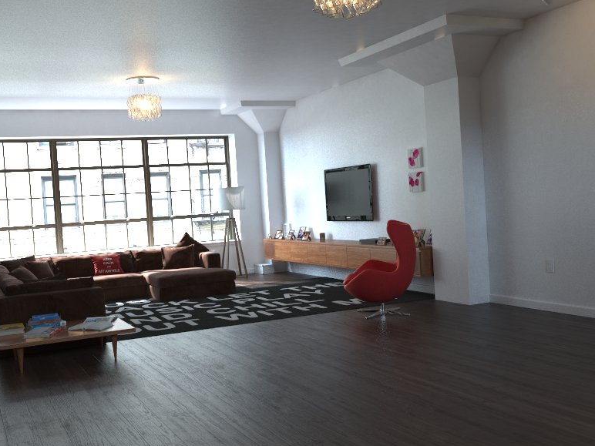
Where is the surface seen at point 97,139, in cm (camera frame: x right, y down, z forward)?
(-342, -144, 1151)

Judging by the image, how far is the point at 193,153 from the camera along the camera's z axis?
12.4 meters

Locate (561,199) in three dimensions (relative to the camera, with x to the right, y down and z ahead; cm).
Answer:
(260, -23, 689)

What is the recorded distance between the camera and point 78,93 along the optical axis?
9.57 meters

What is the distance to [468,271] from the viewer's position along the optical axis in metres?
7.72

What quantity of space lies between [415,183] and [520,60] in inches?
86.3

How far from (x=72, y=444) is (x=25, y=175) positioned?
8187mm

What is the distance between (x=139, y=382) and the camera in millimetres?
5056

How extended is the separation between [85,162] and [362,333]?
6906 mm

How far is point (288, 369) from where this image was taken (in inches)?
206

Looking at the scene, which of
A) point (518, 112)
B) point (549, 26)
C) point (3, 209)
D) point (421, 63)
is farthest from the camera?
point (3, 209)

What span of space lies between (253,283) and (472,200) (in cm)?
425

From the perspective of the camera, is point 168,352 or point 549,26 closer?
point 168,352

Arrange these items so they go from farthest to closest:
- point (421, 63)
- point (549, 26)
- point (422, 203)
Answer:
point (422, 203), point (421, 63), point (549, 26)

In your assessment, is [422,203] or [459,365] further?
[422,203]

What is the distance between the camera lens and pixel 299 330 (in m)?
6.79

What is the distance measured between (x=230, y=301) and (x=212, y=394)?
436cm

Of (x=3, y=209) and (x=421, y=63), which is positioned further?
(x=3, y=209)

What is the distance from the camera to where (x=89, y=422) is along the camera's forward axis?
163 inches

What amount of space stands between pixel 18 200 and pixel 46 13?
601 centimetres

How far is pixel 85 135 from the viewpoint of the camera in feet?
36.5

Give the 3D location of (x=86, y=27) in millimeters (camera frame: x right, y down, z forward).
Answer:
(-1936, -1798, 6182)

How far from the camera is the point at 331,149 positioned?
35.4ft
